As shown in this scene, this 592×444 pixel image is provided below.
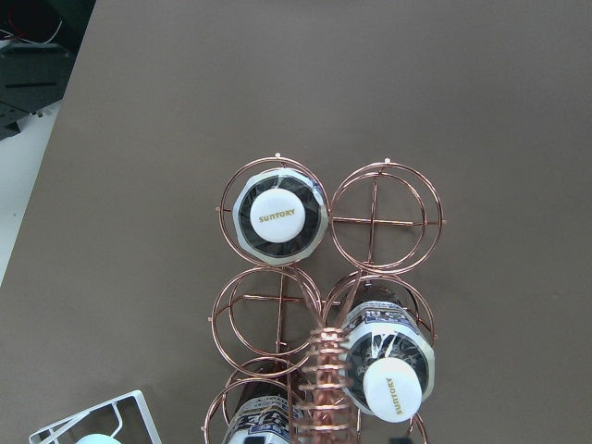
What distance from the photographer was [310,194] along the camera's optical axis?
25.5cm

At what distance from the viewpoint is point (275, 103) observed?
455 mm

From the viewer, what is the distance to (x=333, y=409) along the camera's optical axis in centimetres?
25.4

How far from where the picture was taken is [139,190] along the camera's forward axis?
0.47 m

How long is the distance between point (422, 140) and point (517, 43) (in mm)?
136

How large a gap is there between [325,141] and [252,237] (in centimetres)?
22.6

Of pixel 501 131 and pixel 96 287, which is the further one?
pixel 96 287

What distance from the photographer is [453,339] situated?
436 mm

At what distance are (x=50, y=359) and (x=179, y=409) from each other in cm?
15.5

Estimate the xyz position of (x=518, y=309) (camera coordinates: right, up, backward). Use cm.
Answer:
(22.3, -8.5, -43.1)

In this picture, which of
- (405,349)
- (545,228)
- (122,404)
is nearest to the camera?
(405,349)

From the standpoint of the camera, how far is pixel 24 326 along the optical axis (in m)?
0.48

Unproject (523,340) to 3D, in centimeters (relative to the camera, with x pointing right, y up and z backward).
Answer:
(22.7, -11.7, -43.0)

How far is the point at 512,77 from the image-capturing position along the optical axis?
1.425 ft

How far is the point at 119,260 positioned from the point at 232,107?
20.5cm

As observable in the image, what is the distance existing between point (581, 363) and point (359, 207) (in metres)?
0.27

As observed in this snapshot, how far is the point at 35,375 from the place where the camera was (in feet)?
1.55

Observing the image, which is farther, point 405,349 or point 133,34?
point 133,34

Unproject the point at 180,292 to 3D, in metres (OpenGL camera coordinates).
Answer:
(-0.124, -0.073, -0.461)

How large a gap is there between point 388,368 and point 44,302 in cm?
41.2

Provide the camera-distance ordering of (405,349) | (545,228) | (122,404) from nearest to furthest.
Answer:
(405,349) → (545,228) → (122,404)

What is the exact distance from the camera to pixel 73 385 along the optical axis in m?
0.47

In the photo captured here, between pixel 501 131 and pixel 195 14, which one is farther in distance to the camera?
pixel 195 14
